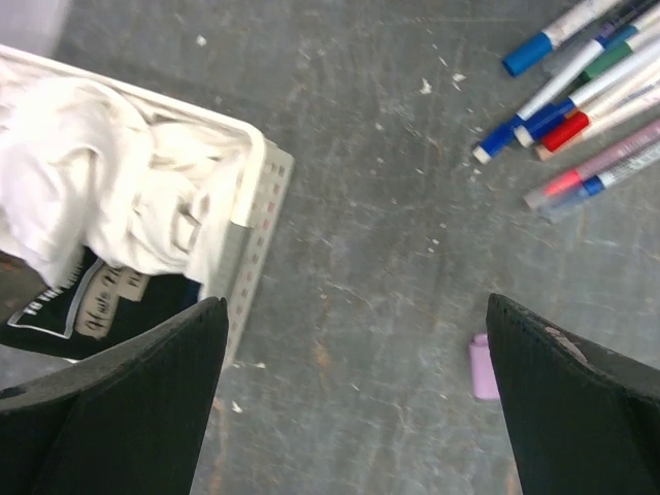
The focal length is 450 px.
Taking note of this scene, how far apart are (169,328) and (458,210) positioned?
263 millimetres

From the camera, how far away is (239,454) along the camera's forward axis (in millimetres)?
404

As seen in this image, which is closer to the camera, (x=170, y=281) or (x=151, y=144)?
(x=151, y=144)

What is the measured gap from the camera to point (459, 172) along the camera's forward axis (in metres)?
0.332

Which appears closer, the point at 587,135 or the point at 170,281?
the point at 587,135

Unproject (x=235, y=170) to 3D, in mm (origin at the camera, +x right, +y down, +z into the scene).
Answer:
(-61, -50, 295)

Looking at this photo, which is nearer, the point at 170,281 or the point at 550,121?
the point at 550,121

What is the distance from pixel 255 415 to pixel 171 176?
0.219 m

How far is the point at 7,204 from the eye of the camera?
0.306 m

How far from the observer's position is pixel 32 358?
18.63 inches

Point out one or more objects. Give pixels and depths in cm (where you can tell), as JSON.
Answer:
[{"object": "loose cap", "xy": [482, 366]}, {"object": "basket", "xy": [262, 175], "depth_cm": 31.8}]

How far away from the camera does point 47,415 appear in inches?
2.62

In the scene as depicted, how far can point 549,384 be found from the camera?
95 millimetres

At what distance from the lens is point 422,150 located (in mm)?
340

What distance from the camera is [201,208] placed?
302 millimetres

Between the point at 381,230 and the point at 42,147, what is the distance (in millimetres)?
235

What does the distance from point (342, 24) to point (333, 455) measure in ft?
1.162

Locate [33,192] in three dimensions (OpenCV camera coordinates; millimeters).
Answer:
(-183, -34, 286)
